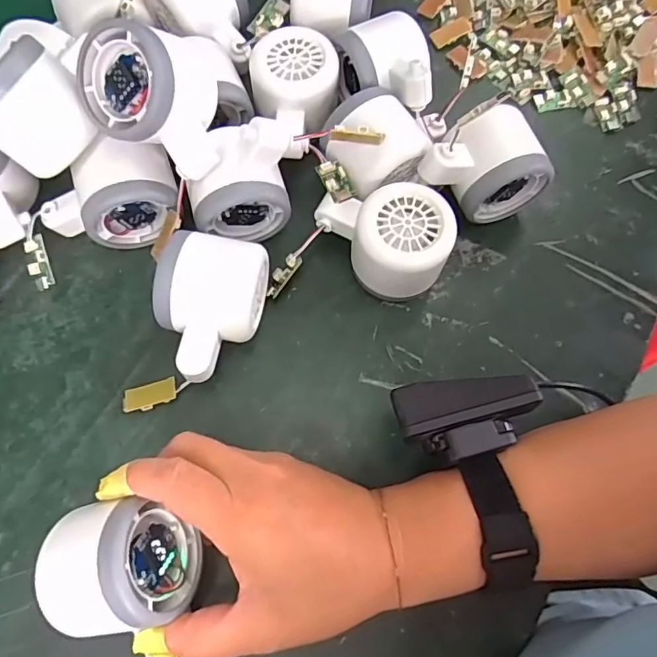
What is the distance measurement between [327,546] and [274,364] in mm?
123

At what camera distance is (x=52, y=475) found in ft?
0.985

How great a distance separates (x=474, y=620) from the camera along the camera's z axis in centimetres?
28.0

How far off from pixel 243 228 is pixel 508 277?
0.178 metres

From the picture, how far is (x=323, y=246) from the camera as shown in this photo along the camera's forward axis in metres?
0.355

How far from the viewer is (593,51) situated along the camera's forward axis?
0.392 metres

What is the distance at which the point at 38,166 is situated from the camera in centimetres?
29.5

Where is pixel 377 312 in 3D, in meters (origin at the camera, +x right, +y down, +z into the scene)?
(0.032, -0.010, 0.337)

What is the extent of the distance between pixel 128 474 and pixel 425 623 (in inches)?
6.87

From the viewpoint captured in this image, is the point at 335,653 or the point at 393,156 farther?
the point at 393,156

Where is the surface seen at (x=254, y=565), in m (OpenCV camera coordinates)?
(-0.032, 0.103, 0.228)

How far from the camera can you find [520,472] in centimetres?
25.7

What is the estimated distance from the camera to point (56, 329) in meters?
0.326

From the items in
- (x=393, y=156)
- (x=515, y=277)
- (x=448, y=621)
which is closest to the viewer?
(x=448, y=621)

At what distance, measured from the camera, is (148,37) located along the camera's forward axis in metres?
0.257

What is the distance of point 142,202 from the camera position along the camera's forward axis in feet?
1.023

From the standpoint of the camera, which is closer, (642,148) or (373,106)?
(373,106)

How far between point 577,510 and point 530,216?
0.200 m

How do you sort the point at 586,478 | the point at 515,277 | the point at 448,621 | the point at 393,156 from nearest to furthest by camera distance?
1. the point at 586,478
2. the point at 448,621
3. the point at 393,156
4. the point at 515,277

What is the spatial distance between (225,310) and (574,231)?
24.4cm

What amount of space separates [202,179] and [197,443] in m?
0.151

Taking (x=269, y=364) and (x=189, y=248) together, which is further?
(x=269, y=364)

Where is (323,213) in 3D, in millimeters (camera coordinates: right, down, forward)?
(-3, -71, 322)
